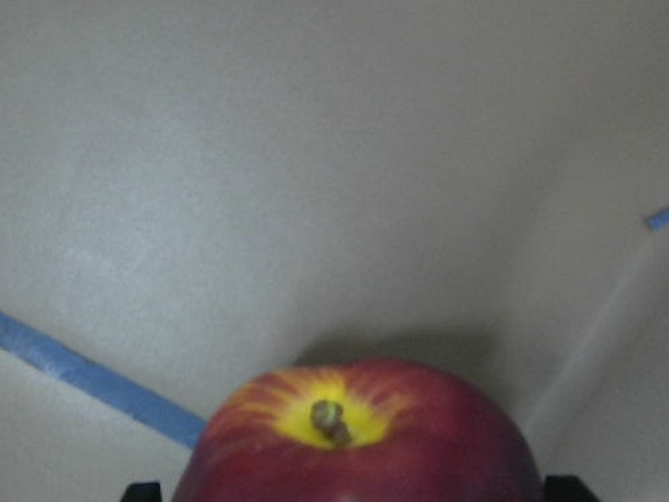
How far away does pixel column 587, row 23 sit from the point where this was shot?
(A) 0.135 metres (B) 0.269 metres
A
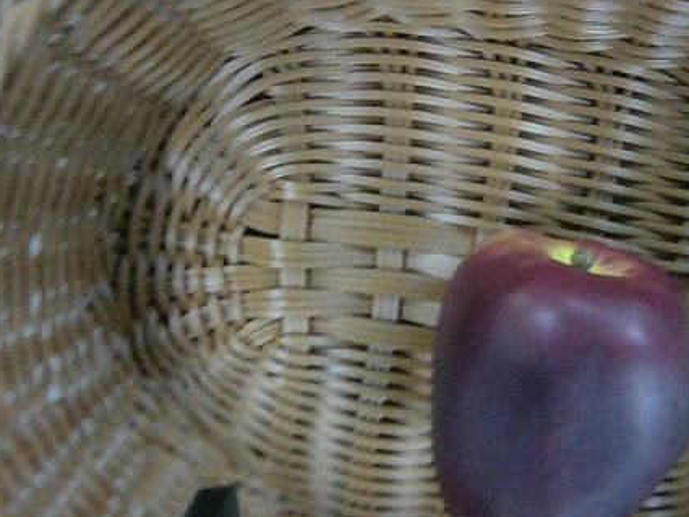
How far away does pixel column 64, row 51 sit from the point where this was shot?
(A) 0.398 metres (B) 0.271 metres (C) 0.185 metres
C
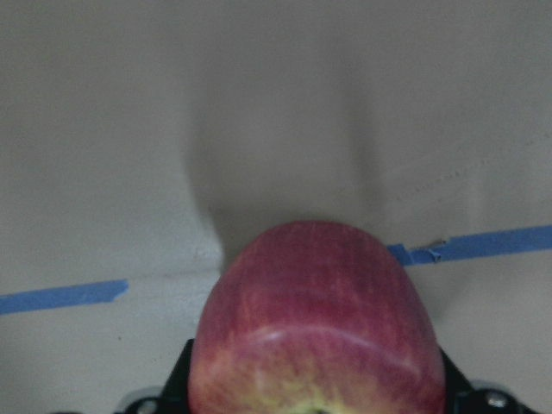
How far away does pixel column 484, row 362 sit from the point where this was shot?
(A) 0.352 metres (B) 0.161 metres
B
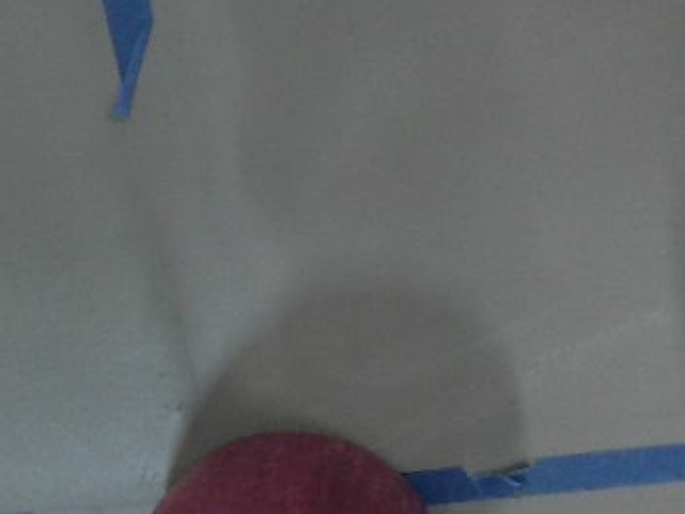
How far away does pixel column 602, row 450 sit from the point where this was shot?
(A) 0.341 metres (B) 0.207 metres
B
